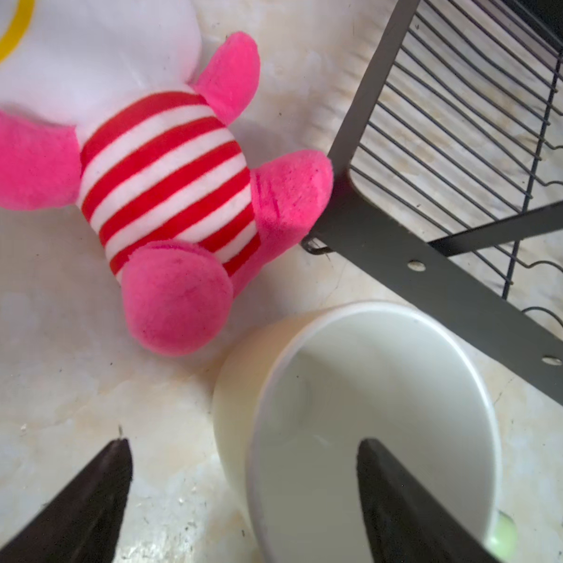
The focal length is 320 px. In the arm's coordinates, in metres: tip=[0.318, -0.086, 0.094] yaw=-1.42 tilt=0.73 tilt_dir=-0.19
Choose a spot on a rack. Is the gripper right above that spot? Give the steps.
Rack: at (469, 311)
Spot straight below the gripper: (242, 457)
Offset right in the image ≈ 0.139 m
Offset up in the image ≈ 0.048 m
Image right, in the arm's axes = (cos(yaw), sin(yaw)) = (cos(-1.42), sin(-1.42)) = (0.150, -0.989)
Image up, in the arm's axes = (-sin(yaw), cos(yaw)) = (0.989, 0.150)
Move = offset right · image right + offset up · image up = 0.139 · (0.150, -0.989) + 0.048 · (0.989, 0.150) = (0.068, -0.130) m
Goal = tip + move = (0.318, -0.086) + (0.068, -0.130) = (0.386, -0.216) m
Length of the move = √(0.068² + (-0.130)²) = 0.147 m
Lined up (within 0.02 m)? 0.147 ≥ 0.02, so no
